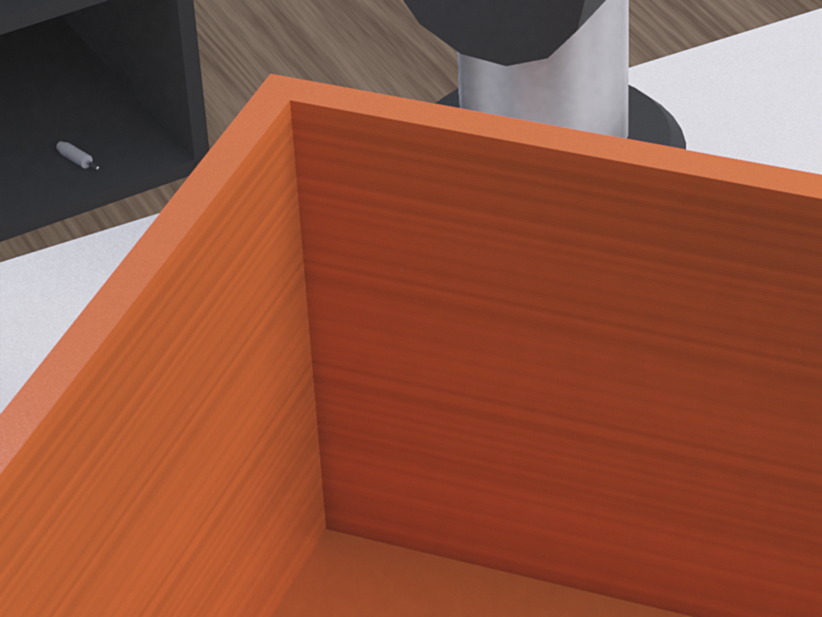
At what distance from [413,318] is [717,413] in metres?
0.068

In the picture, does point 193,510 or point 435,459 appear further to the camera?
point 435,459

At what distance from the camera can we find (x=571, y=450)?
59.2 cm

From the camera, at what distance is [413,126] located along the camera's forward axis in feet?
1.825

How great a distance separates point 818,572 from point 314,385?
11.7 cm

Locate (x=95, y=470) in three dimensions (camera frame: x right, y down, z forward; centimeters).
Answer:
(-5.8, 3.0, 51.1)

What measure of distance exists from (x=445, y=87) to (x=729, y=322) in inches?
63.37

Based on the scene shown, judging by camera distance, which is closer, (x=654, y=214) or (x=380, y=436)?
(x=654, y=214)

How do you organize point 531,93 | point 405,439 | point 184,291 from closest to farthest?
point 184,291
point 405,439
point 531,93

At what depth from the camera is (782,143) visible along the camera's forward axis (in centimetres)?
75.7

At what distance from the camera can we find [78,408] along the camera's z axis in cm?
49.9

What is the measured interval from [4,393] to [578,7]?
17.3 cm

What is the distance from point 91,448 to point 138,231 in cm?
23.5

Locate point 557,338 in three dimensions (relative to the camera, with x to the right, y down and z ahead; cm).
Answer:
(3.0, 0.6, 57.5)

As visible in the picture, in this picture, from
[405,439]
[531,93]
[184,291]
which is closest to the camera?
[184,291]

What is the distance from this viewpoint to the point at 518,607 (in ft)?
2.008

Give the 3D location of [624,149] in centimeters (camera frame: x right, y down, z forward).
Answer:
(4.2, -3.1, 54.5)

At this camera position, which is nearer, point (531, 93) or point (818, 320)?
point (818, 320)

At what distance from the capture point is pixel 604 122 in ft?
2.237

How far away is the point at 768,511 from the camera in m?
0.581

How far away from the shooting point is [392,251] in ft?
1.897

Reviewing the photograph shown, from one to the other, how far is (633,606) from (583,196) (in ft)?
0.353

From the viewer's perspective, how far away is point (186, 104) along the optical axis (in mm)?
2041
